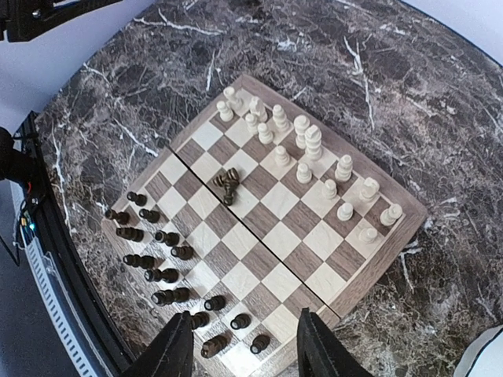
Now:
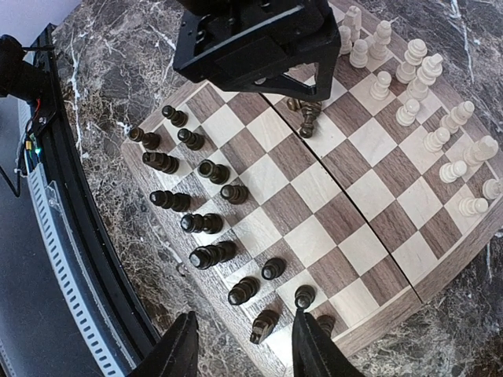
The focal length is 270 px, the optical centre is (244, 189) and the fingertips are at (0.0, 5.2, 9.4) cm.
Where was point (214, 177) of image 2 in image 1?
[166, 241]
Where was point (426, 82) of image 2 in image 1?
[312, 147]
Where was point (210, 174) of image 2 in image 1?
[162, 240]
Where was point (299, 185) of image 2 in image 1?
[228, 241]
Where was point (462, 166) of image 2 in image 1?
[348, 207]
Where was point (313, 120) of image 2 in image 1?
[231, 192]
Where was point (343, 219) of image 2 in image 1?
[262, 262]
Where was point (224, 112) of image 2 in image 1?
[171, 192]
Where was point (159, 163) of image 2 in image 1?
[128, 235]
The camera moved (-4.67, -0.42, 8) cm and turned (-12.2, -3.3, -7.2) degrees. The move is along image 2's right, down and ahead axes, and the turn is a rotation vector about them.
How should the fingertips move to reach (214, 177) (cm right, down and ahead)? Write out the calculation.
Match in image 1: (166, 241)
Lens distortion: too large to triangulate
Depth ≈ 21.2 cm
Right of the camera = (x - centre x) * depth / focal length = (214 - 244) * 21.2 / 270 = -2.4 cm
Down from the camera = (y - centre y) * depth / focal length = (177 - 189) * 21.2 / 270 = -0.9 cm
Offset = (right, down, depth) - fingertips = (-2.4, -0.9, 21.2) - (0.0, 5.2, 9.4) = (-2.4, -6.1, 11.8) cm
Would closing now pinch that exact spot? no
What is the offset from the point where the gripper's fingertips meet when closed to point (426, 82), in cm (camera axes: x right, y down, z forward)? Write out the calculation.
Match in image 1: (312, 147)
Lens distortion: too large to triangulate
Depth ≈ 15.8 cm
Right of the camera ≈ 13.5 cm
Down from the camera ≈ -7.9 cm
Offset = (right, down, depth) - fingertips = (13.5, -7.9, 15.8) - (0.0, 5.2, 9.4) = (13.5, -13.1, 6.4) cm
Would closing now pinch that exact spot? no
